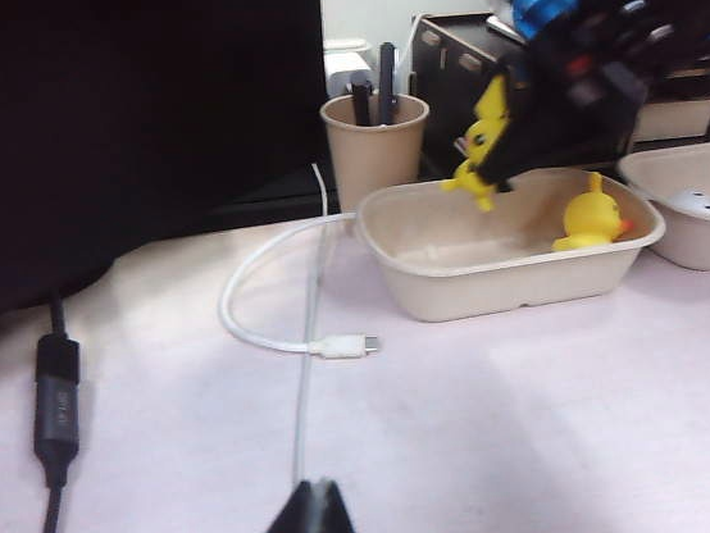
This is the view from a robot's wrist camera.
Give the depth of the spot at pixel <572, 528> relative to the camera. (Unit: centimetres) Maybe 23.4 centimetres.
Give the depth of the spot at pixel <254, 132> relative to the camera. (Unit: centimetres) Maybe 37.7 centimetres.
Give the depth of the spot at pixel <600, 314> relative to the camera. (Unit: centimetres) Maybe 34.8 centimetres.
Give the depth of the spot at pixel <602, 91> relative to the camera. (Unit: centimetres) Maybe 24.1 centimetres.
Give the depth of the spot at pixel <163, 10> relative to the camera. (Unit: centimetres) Maybe 30.1 centimetres.
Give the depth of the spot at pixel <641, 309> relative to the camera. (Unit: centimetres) Maybe 35.2 centimetres.
